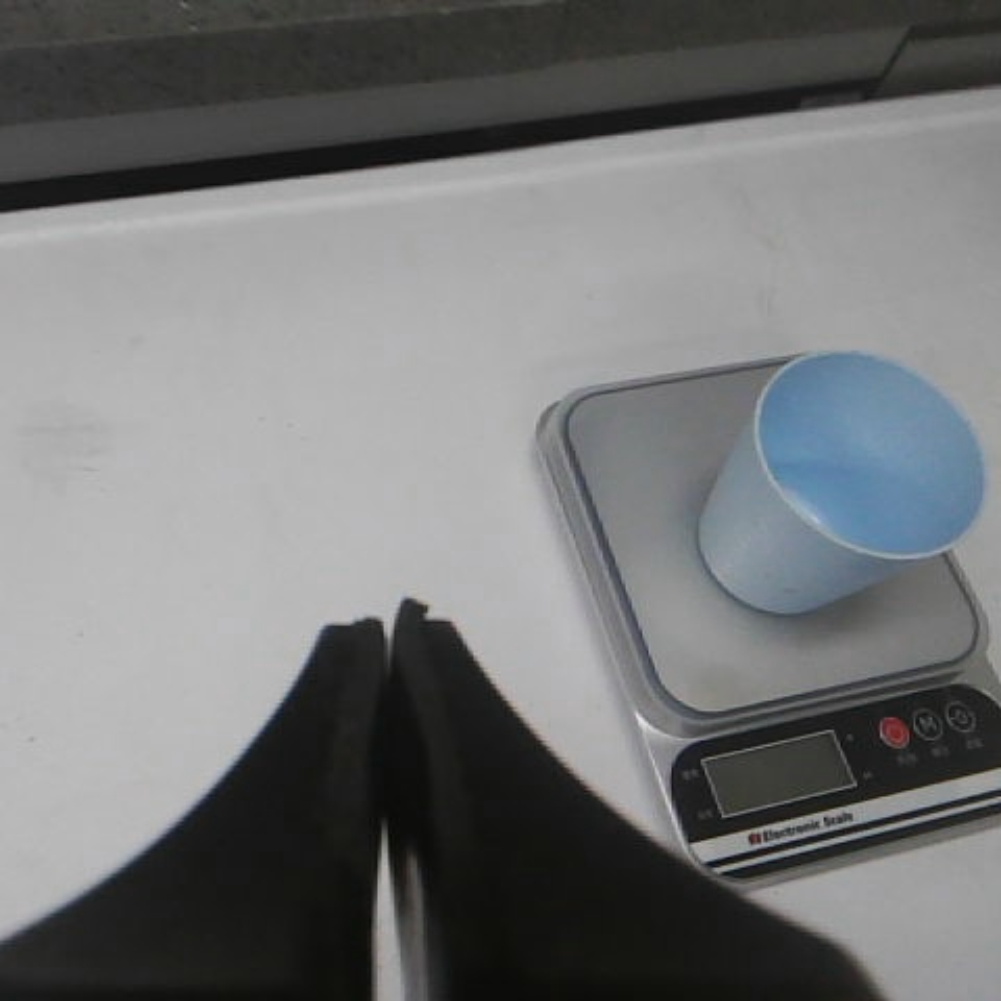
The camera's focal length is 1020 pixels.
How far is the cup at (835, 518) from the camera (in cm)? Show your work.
Real span ≈ 9.7 cm
Edge pixels: (788, 613), (910, 369)
Span in the image = √((910 − 788)² + (613 − 369)²) = 273 px
Depth = focal length × real span ÷ span in the image = 1020 × 9.7 ÷ 273 = 36.2 cm
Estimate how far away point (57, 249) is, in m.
0.49
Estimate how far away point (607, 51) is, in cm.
48.5
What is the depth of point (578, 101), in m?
0.53
